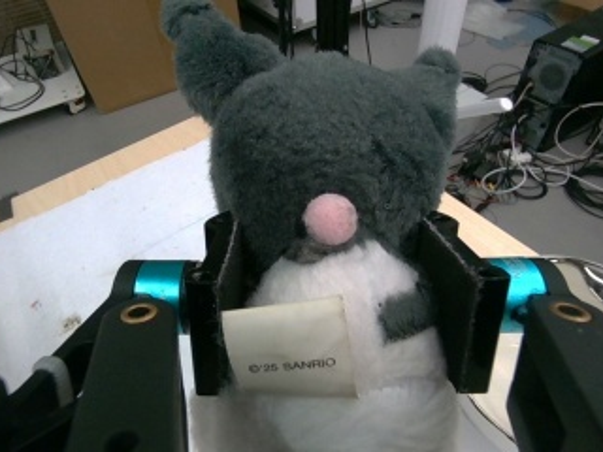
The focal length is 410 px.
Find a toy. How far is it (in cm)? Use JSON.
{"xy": [332, 127], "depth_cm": 7.9}
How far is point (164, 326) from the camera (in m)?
0.066
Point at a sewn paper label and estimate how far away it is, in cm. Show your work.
Pixel: (289, 349)
Edge pixels: (231, 361), (349, 346)
Apparent size = √((349 - 231)² + (361 - 346)²) = 119 px
Physical size ≈ 2.0 cm
Depth = focal length × physical size / apparent size = 410 × 2.0 / 119 = 6.9 cm
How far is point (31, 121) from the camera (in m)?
1.831
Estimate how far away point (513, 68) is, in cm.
172.2
